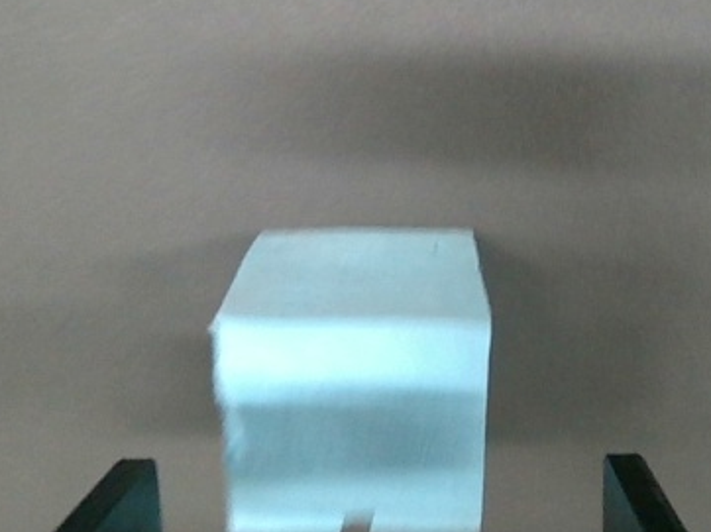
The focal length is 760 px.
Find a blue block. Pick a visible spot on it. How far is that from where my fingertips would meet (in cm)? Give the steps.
Where the fingertips would meet: pixel (384, 506), depth ~ 16.4 cm
Blue block: pixel (358, 375), depth ~ 15.9 cm
Forward = object depth - fingertip depth = 15.9 - 16.4 = -0.5 cm
Right of the fingertips ~ -0.5 cm
Down from the fingertips ~ -2.9 cm
Total distance = sqrt(forward**2 + right**2 + down**2) = sqrt((-0.5)**2 + (-0.5)**2 + (-2.9)**2) = 3.0 cm
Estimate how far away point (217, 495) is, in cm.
24.0
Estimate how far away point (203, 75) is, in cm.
19.9
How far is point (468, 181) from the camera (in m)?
0.211
